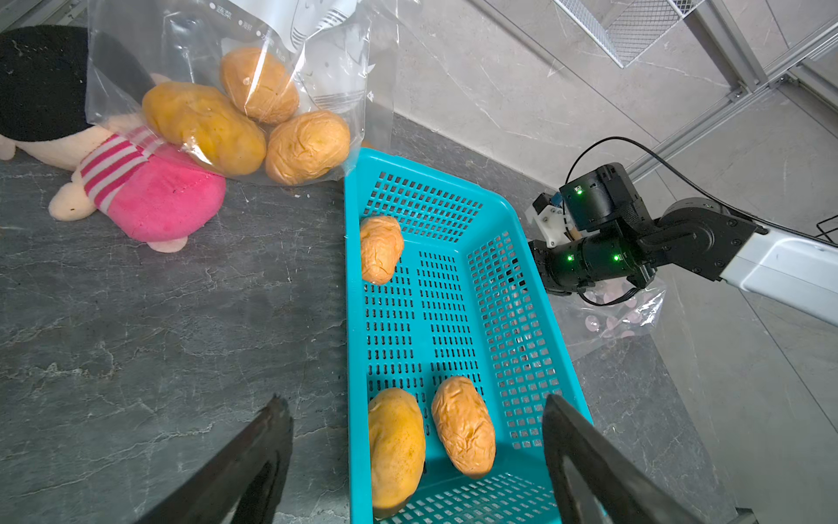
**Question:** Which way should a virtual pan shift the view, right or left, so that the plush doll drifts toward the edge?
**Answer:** right

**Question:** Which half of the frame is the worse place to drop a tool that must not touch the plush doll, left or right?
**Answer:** left

